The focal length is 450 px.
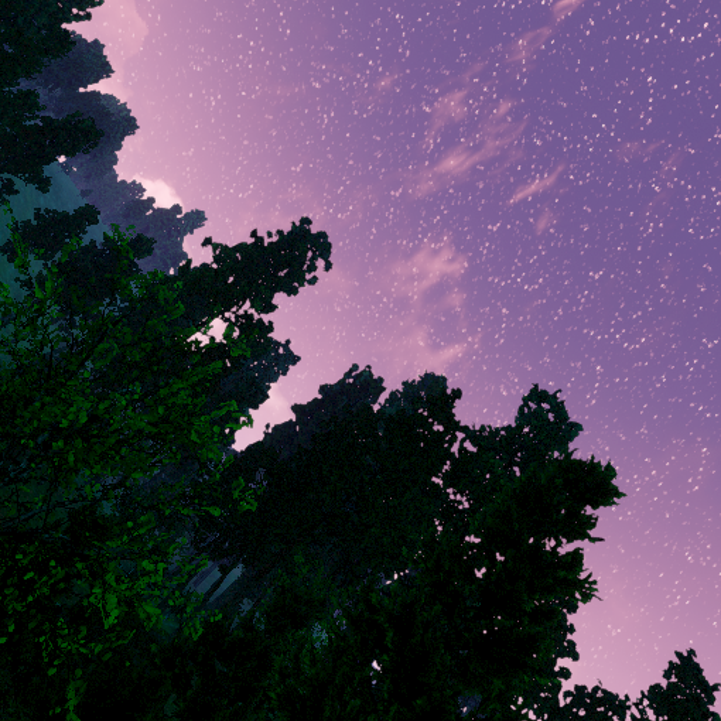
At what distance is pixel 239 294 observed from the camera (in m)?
65.2

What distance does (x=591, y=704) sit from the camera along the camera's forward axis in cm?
5773

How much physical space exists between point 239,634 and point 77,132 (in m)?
82.0

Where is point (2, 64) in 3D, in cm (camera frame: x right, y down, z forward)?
(-5355, -4433, 6258)

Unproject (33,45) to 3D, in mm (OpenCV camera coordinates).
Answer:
(-47097, -45332, 60264)

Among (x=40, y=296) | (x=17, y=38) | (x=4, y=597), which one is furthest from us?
(x=17, y=38)

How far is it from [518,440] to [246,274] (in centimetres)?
4608

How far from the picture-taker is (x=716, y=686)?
51681 mm

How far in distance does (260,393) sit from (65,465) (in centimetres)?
6483

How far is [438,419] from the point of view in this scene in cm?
5842

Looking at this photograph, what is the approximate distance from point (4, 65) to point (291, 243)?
46.8 meters

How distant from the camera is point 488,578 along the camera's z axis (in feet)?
49.4

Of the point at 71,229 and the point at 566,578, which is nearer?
the point at 566,578

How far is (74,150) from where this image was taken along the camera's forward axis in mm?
69667

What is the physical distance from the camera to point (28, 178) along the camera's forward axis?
230 feet

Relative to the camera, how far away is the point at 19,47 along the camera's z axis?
60601 mm

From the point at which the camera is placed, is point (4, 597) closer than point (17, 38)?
Yes

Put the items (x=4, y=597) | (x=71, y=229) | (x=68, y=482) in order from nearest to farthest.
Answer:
(x=68, y=482) → (x=4, y=597) → (x=71, y=229)

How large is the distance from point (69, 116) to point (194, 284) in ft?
125

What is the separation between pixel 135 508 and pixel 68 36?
7205cm

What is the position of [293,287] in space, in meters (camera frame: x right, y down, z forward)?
(-11.45, -12.53, 74.87)

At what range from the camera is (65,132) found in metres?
70.2
